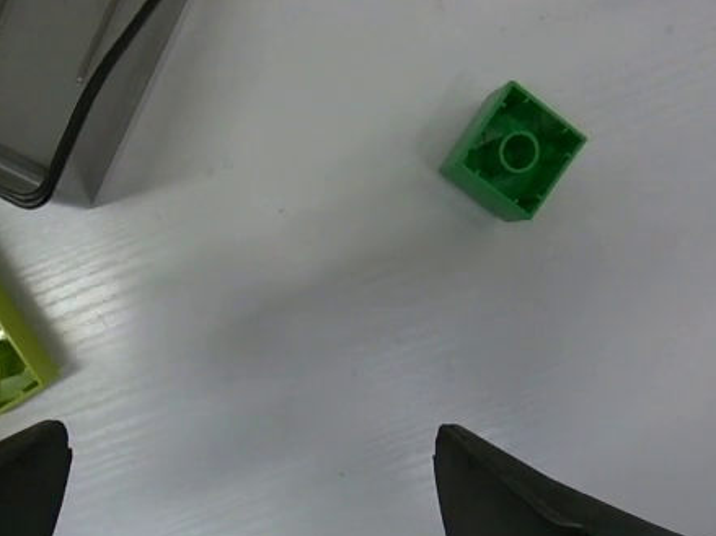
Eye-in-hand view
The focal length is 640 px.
<question>How much reach is still needed along the approach axis to get level with the stray dark green square brick at (517, 147)?</question>
<answer>10.7 centimetres</answer>
<question>hmm, the stray dark green square brick at (517, 147)... left of my hand or right?</question>
<answer>Right</answer>
